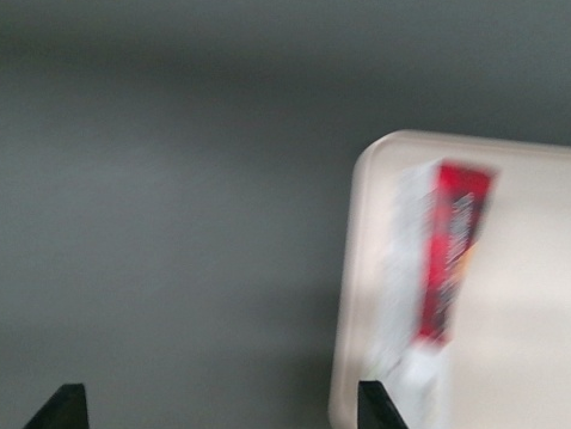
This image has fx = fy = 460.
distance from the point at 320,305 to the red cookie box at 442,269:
10.5 cm
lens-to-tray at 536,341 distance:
41.2 cm
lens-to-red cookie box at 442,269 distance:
38.8 cm
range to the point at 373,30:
40.9 cm
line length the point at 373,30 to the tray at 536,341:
30.3 cm
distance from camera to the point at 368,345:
40.3 cm
